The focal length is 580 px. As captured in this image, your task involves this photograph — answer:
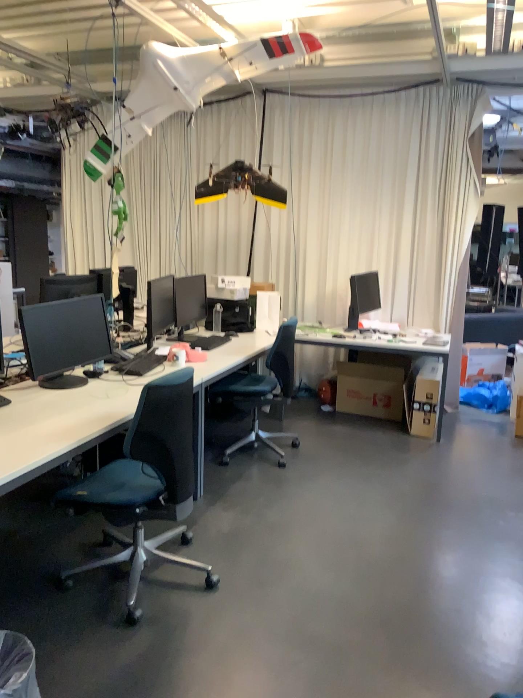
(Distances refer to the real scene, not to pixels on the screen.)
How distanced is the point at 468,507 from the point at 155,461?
198cm

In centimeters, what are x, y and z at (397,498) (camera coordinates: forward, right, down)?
(347, 81, 91)

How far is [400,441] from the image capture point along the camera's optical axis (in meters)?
4.44

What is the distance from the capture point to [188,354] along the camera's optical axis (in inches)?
147

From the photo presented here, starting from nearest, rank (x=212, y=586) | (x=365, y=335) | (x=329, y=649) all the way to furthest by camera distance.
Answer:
(x=329, y=649)
(x=212, y=586)
(x=365, y=335)

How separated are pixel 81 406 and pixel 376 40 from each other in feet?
11.5

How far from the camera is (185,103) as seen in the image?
4.01m

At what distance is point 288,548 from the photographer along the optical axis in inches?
114

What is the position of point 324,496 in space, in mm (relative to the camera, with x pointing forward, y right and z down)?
(3477, 369, 894)

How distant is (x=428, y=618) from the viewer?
93.9 inches

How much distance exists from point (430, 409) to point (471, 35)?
9.06 ft

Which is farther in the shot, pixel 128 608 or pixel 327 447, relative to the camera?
pixel 327 447

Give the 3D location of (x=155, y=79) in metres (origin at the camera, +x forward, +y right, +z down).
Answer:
(3.75, -0.69, -1.73)

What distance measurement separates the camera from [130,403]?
2719mm

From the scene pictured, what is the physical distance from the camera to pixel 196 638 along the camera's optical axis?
2.23m

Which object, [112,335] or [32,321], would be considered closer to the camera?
[32,321]

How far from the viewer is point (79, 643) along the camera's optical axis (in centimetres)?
218

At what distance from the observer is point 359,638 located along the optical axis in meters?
2.25

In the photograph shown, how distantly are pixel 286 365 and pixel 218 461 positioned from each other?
92 cm

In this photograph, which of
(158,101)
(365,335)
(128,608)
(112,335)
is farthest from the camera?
(365,335)

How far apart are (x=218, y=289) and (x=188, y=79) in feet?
5.51

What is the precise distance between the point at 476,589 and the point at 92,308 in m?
2.33

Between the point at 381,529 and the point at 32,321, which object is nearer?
the point at 32,321
